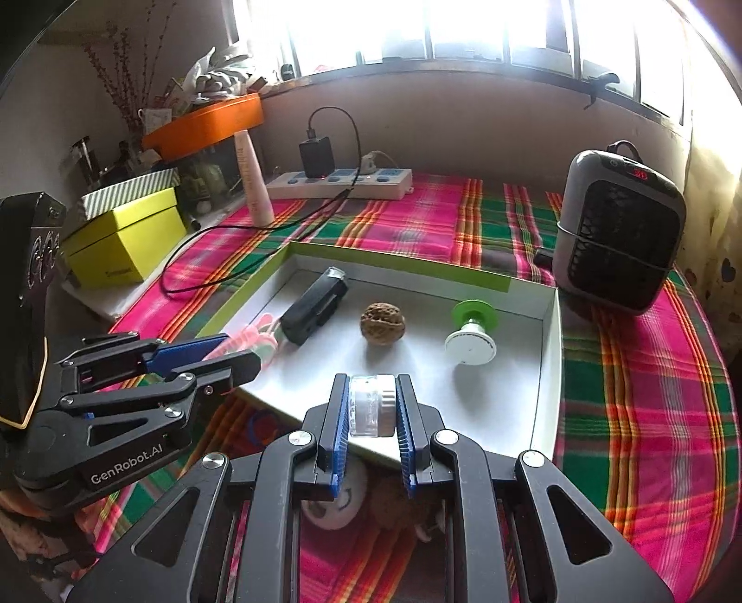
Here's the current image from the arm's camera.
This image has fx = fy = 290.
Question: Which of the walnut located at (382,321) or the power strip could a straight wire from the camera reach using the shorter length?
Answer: the walnut

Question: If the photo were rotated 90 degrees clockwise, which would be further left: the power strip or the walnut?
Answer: the walnut

